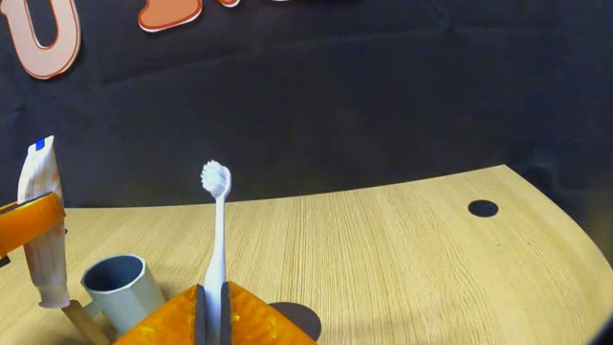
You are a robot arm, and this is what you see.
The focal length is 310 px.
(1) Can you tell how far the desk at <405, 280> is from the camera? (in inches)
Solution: Around 12.6 in.
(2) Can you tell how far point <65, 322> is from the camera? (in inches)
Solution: Around 9.9 in.
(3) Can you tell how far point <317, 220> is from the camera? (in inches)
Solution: Around 18.4 in.
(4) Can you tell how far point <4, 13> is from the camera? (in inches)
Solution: Around 14.1 in.
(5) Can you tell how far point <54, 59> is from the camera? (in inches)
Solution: Around 17.0 in.
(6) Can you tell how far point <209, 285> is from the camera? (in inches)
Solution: Around 5.3 in.
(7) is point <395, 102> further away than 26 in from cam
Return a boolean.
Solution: False
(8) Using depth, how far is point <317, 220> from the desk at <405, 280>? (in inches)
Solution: Around 7.4 in.
